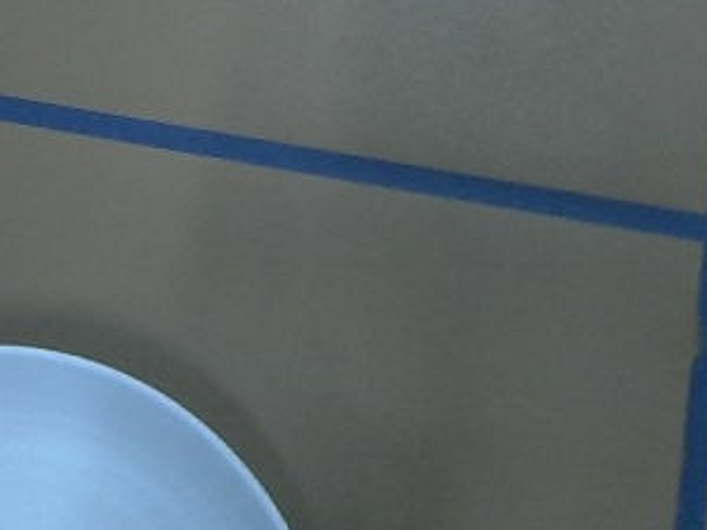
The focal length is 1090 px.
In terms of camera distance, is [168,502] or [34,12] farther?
[34,12]

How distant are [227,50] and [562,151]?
0.130 metres

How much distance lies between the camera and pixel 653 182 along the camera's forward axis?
1.290 ft

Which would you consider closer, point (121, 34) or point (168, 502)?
point (168, 502)

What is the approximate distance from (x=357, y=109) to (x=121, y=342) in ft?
0.395

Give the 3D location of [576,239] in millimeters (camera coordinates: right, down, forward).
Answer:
(79, -9, 391)

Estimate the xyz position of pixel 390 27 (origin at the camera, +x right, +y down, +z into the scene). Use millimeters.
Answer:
(14, -90, 406)

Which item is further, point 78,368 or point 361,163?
point 361,163

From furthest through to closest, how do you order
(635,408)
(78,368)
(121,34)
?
1. (121,34)
2. (635,408)
3. (78,368)

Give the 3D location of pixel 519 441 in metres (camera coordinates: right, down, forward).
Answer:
(0.056, 0.059, 0.380)

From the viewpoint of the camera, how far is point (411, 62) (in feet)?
1.322

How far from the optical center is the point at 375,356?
0.386m

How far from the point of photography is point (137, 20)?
1.343 ft

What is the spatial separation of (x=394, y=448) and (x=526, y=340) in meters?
0.059

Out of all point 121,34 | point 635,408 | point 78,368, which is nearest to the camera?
point 78,368

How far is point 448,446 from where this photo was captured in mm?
381

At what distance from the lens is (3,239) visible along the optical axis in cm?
39.7

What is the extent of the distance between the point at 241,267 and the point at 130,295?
0.135 ft

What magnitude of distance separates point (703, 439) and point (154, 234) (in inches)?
7.98

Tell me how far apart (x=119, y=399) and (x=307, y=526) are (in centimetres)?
7.8

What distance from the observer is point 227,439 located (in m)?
0.384

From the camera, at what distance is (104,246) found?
1.298 feet

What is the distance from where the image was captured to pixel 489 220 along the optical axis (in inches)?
15.47
